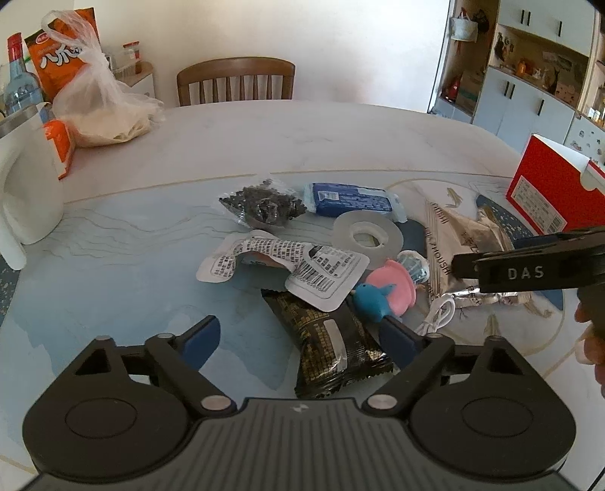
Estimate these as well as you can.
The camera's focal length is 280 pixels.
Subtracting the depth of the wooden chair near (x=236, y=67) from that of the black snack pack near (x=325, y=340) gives -717 mm.
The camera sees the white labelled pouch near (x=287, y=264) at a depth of 164 mm.
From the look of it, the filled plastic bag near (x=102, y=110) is 309 mm from the camera.
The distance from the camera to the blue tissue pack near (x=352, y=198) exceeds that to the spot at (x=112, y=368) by 188 mm.
